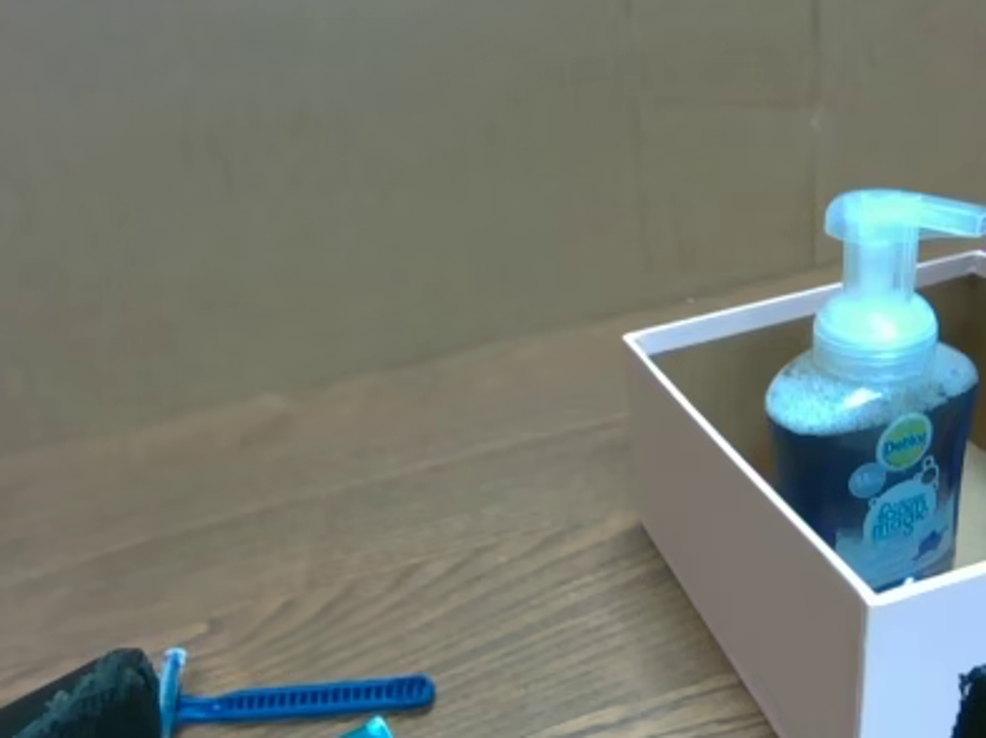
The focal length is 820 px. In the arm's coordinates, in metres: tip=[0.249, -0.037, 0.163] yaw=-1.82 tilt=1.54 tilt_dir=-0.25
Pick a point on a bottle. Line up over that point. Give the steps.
Bottle: pixel (879, 454)
Where the gripper would land: below the image
Offset right in the image ≈ 0.100 m
Offset up in the image ≈ 0.173 m
Image right, in the arm's axes = (cos(yaw), sin(yaw)) = (cos(-1.82), sin(-1.82)) = (-0.247, -0.969)
Image up, in the arm's axes = (-sin(yaw), cos(yaw)) = (0.969, -0.247)
Move = offset right × image right + offset up × image up = 0.100 × (-0.247, -0.969) + 0.173 × (0.969, -0.247) = (0.143, -0.140) m
Target = tip + move = (0.249, -0.037) + (0.143, -0.140) = (0.392, -0.177) m
Length of the move = √(0.143² + (-0.140)²) = 0.200 m
Already lined up (within 0.02 m)? 0.200 ≥ 0.02, so no
